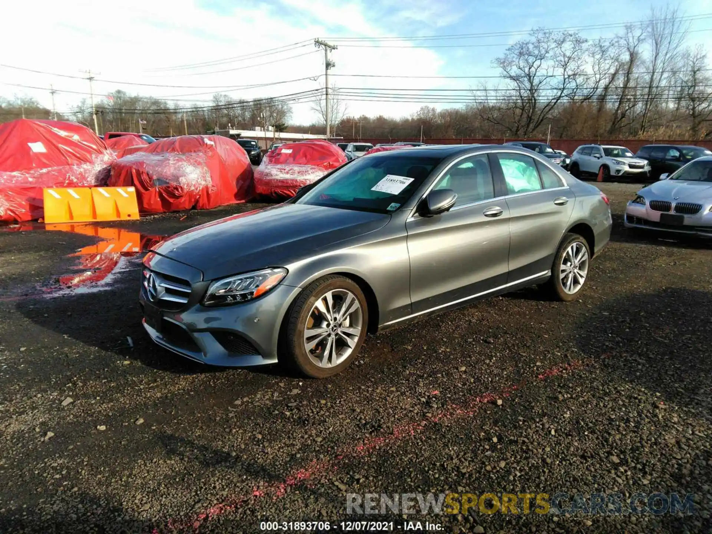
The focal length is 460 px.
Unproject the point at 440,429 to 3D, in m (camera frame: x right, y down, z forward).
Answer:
(0.51, 0.97, 2.75)

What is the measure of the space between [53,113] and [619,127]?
256ft

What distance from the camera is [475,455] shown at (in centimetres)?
251

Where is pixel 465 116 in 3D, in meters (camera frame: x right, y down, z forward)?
(15.37, -21.16, 64.69)

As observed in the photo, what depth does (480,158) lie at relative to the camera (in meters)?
4.29

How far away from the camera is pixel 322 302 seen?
3186 millimetres

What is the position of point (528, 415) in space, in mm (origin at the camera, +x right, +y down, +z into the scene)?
(1083, 931, 2889)

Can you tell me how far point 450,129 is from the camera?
210ft

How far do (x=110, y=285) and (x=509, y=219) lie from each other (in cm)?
465

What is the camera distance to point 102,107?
69.8 meters

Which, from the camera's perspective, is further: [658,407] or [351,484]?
[658,407]

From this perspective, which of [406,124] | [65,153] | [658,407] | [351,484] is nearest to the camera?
[351,484]

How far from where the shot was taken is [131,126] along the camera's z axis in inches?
2886

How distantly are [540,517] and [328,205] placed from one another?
283 cm

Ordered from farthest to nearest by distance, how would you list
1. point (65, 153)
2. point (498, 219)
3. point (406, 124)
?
point (406, 124) > point (65, 153) > point (498, 219)

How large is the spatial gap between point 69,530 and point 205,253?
1.78 m

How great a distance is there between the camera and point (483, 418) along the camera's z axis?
286cm

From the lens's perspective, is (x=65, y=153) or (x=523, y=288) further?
(x=65, y=153)

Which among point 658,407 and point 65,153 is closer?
point 658,407

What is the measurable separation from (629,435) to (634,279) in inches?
148

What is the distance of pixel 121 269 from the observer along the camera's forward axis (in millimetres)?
6383

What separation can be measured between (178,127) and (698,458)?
281ft

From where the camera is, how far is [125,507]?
7.04 feet
